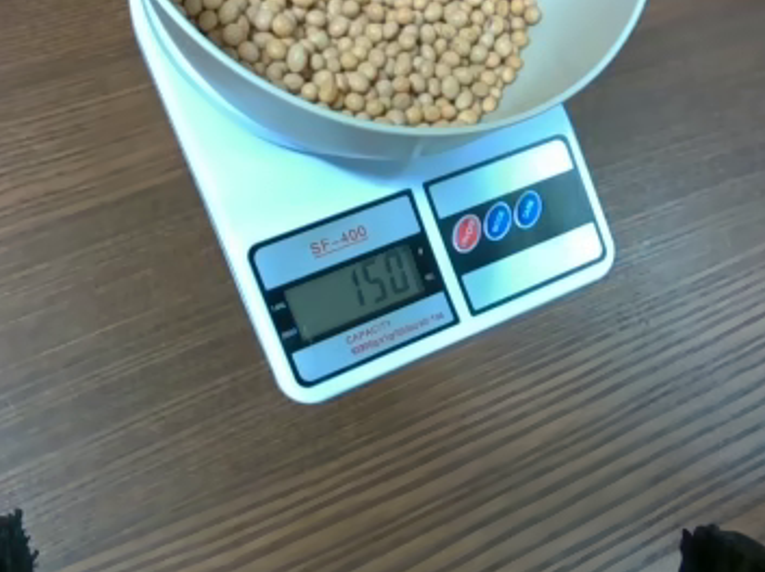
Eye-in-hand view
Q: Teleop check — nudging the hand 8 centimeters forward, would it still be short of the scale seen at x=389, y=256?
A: yes
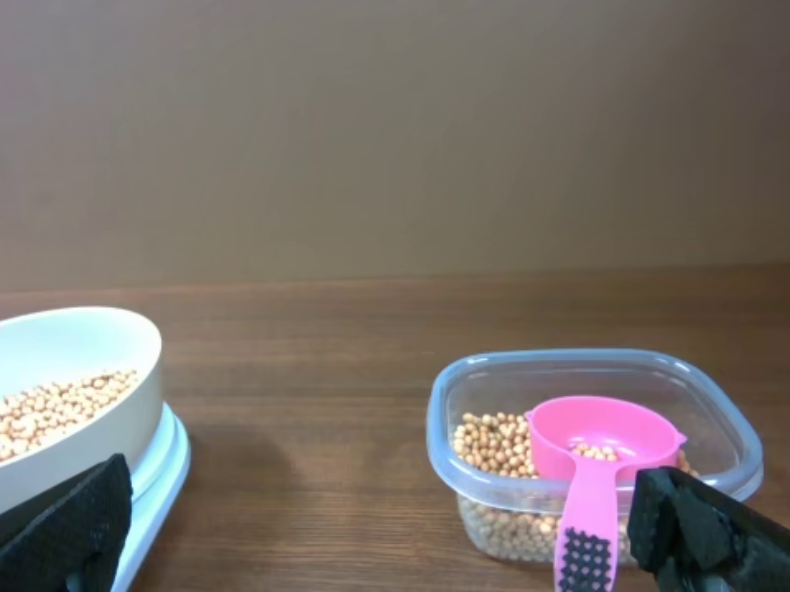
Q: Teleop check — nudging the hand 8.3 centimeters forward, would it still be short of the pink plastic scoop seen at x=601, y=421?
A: yes
